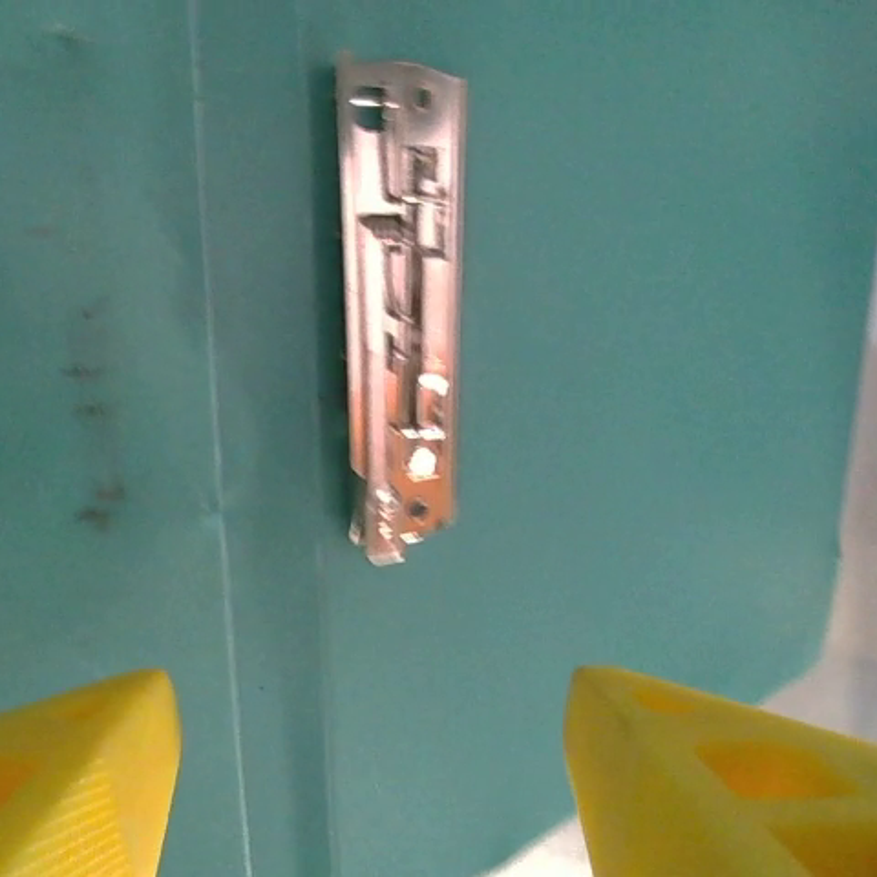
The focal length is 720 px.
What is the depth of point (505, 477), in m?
0.183
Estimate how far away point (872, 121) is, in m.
0.242
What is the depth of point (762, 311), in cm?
22.9
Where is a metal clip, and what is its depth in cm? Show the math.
Position in the image: (401, 110)
Edges: (401, 63), (401, 560)
Span in the image = 560 - 63 = 497 px
Physical span ≈ 10.4 cm
Depth = focal length × physical span / span in the image = 720 × 10.4 / 497 = 15.1 cm
